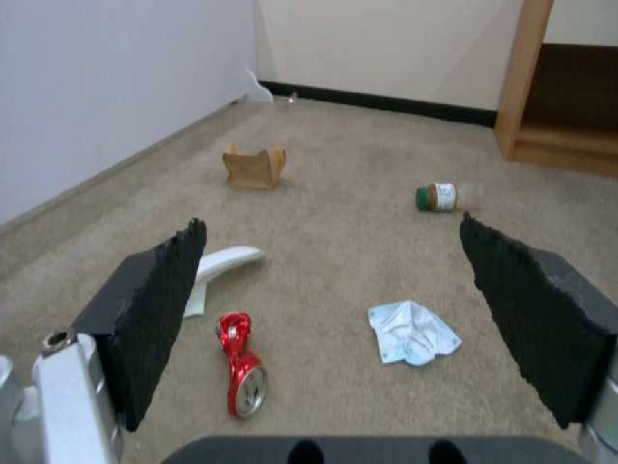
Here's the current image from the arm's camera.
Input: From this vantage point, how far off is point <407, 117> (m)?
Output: 1.37 m.
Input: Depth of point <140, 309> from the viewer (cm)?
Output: 8 cm.
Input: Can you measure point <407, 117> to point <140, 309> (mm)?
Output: 1426 mm.
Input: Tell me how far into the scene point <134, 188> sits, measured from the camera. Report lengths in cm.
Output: 87 cm.
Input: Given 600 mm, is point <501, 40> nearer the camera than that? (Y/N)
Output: N.
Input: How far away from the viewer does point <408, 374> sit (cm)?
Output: 46 cm.
